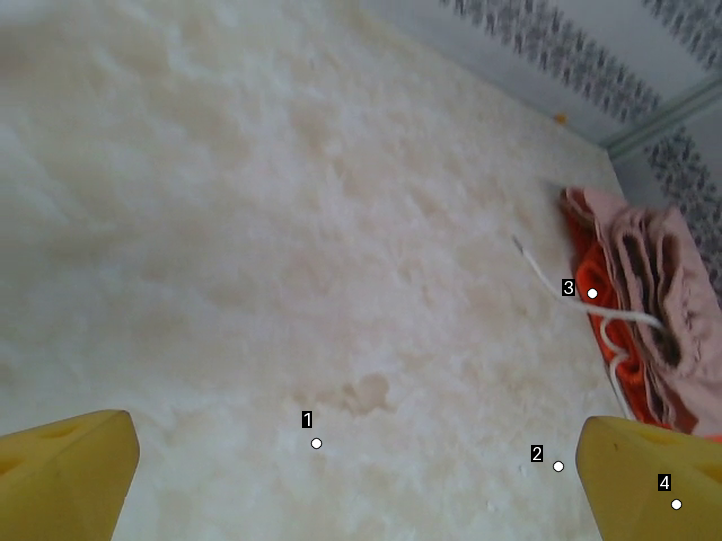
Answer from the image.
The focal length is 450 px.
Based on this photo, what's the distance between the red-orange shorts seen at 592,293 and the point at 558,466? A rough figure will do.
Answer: 22 centimetres
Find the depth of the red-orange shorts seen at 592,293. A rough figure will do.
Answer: 52 centimetres
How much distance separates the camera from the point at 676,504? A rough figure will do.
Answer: 7 centimetres
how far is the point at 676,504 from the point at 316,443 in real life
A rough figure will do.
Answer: 22 centimetres
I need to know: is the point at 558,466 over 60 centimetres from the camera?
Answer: no
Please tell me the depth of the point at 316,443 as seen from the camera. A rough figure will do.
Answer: 26 centimetres
